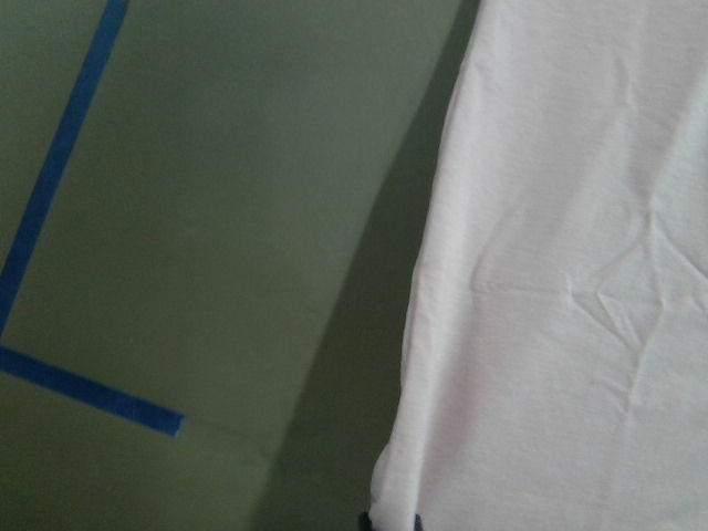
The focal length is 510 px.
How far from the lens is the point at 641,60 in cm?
20.8

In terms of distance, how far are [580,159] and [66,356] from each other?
0.227 metres

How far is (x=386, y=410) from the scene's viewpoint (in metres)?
0.206

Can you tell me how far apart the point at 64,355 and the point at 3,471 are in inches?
2.17

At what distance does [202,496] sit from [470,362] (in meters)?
0.121

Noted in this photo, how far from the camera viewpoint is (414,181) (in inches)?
8.34

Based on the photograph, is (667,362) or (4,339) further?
(4,339)

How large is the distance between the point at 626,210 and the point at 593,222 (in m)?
0.014

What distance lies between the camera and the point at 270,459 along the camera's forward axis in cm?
20.8

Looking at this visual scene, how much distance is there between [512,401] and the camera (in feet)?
0.650

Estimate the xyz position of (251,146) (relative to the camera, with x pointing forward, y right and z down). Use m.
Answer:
(0.218, -0.044, -0.052)

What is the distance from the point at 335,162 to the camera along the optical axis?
0.215 meters

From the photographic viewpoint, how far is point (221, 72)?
0.726 ft

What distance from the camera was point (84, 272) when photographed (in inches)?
8.62

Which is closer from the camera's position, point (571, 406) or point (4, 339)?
point (571, 406)

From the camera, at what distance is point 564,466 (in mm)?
197

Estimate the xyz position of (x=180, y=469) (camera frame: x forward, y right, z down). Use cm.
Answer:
(21.0, -7.1, 8.2)

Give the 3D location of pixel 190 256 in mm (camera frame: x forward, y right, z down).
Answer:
(217, -69, -5)

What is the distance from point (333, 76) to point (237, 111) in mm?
43

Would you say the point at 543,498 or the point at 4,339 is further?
the point at 4,339

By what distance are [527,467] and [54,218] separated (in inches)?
8.66
